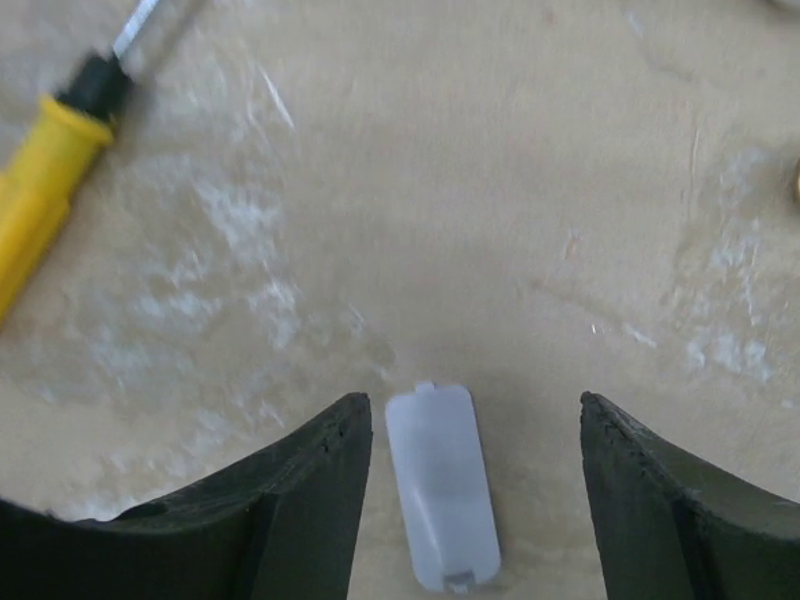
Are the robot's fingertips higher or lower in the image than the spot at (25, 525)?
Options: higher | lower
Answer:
higher
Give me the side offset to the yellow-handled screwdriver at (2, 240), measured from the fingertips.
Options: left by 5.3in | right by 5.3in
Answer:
left by 5.3in
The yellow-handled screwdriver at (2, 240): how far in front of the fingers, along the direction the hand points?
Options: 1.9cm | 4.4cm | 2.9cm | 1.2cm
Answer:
4.4cm
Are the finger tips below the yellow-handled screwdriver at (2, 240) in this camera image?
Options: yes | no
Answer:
yes
